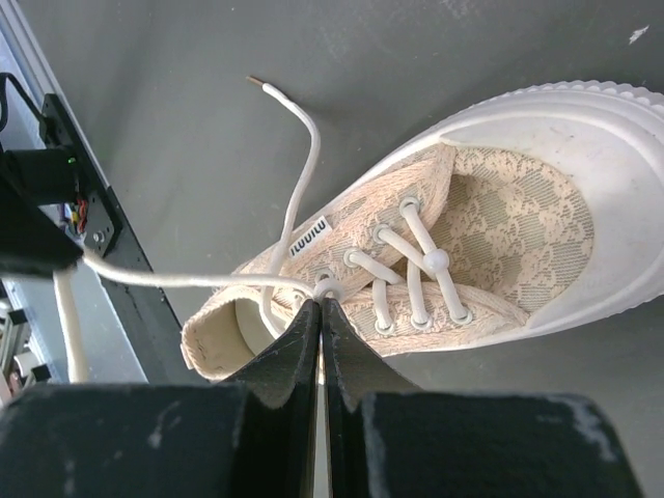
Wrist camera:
Relative to the point where the closed fingertips meet, find the position of the shoe along the camera axes x right, y down, z forward. Give the answer in inches.
(2.8, -1.5, -0.2)
Could you estimate how far the small white side label is from the gripper's fingertips in each direction? Please give signed x, y, z in inches, where the axes are x right, y down, z forward.
(0.0, -1.2, 1.4)
